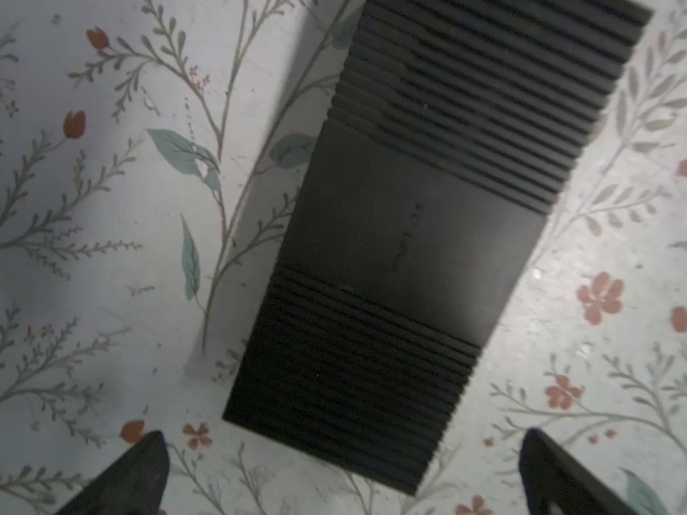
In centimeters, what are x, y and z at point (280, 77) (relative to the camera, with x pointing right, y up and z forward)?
(-2.1, 5.5, 11.5)

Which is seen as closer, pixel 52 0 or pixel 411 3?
pixel 411 3

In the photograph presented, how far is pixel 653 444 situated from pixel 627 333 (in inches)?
1.77

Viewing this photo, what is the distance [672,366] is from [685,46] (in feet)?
0.33

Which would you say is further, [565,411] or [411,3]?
[565,411]

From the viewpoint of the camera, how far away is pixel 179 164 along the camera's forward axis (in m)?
0.12

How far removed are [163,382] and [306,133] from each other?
105 mm

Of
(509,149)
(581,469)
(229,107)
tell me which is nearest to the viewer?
(581,469)

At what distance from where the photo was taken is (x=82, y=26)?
0.11 meters

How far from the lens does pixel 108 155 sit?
0.402 ft

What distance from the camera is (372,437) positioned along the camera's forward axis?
11.5 centimetres

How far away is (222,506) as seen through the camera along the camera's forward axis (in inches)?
5.92

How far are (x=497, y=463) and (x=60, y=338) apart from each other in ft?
0.58

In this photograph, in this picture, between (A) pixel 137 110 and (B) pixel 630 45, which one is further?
(A) pixel 137 110

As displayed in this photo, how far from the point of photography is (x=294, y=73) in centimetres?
11.5

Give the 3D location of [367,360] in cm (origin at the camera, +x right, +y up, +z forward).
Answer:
(0.7, -3.0, 11.0)

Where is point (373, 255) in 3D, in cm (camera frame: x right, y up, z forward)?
(0.9, 0.1, 10.4)

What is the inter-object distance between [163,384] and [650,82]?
196 millimetres

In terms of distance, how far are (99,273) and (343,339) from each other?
9.5 cm

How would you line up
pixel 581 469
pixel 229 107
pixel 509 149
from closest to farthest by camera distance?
pixel 581 469 < pixel 509 149 < pixel 229 107

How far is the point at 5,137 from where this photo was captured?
123 millimetres

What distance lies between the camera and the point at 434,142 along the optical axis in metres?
0.10

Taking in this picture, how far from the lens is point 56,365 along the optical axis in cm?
14.0
